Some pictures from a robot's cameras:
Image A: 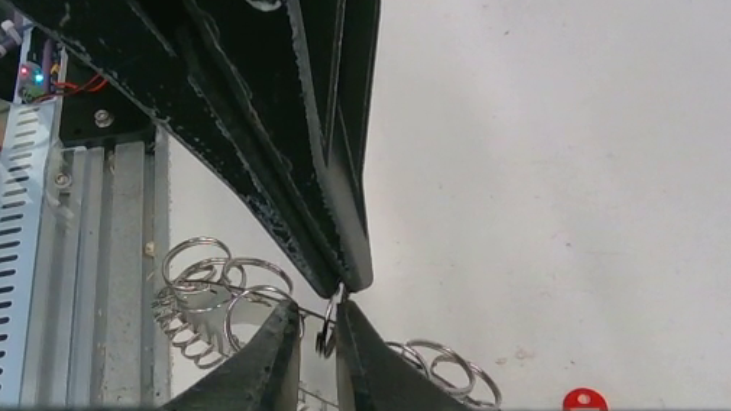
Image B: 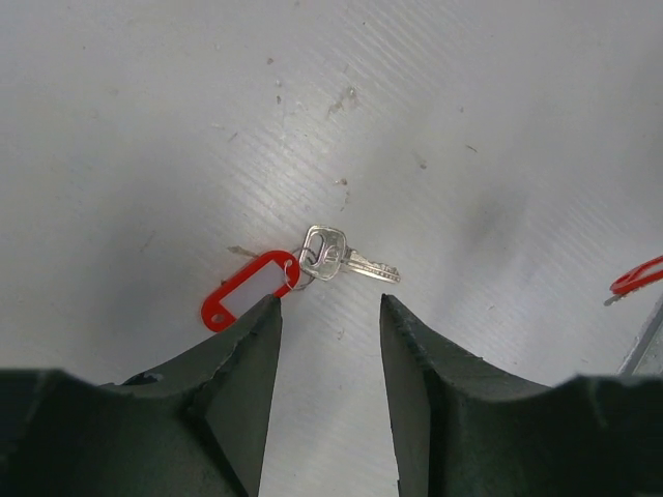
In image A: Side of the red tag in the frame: right.
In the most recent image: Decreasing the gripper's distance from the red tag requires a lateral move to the right.
